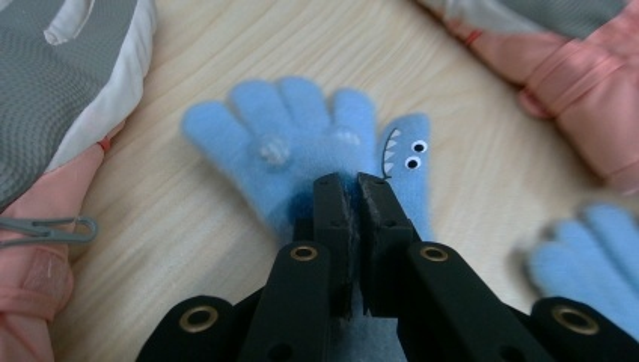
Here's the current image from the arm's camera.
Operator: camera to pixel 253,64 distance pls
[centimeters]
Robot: 16.1 centimeters
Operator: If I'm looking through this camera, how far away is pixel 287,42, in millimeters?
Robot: 169 millimeters
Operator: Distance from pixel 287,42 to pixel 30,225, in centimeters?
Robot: 13.2 centimeters
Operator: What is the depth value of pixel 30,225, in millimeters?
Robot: 87 millimeters
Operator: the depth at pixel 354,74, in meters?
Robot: 0.165 meters
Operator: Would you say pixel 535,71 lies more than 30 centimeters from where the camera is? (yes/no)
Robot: No
